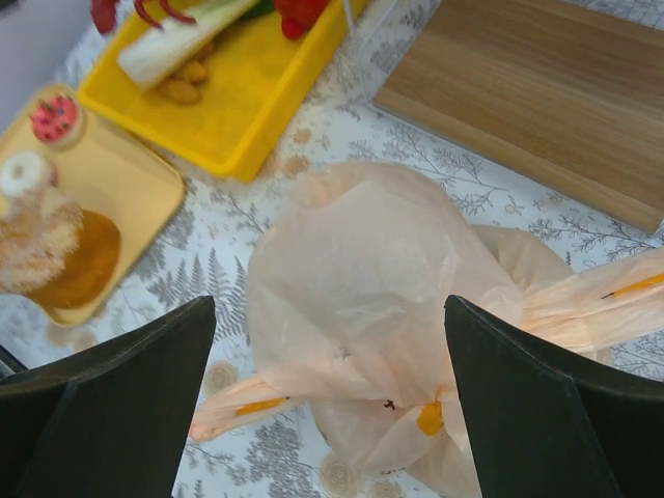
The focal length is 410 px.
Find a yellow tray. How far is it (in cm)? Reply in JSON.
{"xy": [264, 73], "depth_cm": 49.2}
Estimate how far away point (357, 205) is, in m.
0.23
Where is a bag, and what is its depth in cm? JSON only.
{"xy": [358, 265], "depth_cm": 21.4}
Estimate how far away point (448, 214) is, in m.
0.23
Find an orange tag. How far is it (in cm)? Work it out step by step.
Pixel: (430, 420)
Edges: (417, 421), (442, 418)
Size in pixels = √((442 - 417)² + (421 - 418)²) = 25 px
Actual size ≈ 1.3 cm
Distance = focal length · actual size / size in pixels = 410 · 1.3 / 25 = 21.3 cm
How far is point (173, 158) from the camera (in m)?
0.49
